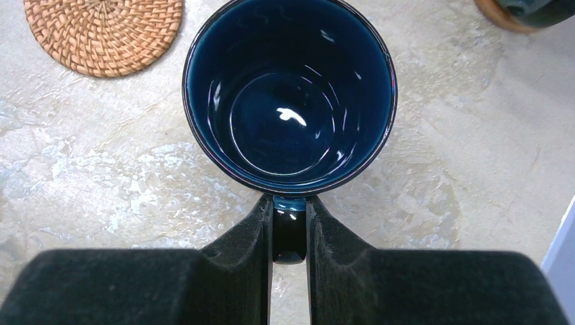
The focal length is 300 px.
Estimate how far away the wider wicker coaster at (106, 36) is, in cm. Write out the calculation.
Real size ≈ 9.4 cm
Edges: (36, 38), (173, 38)
Size in pixels = 173 - 36 = 137 px
Distance = focal length · real size / size in pixels = 300 · 9.4 / 137 = 20.6 cm
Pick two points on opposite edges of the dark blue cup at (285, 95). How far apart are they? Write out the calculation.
Real size ≈ 8.9 cm
Edges: (210, 158), (370, 25)
Size in pixels = √((370 - 210)² + (158 - 25)²) = 208 px
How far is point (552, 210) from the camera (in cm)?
23.5
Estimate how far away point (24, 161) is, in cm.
20.6
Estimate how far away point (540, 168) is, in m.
0.234
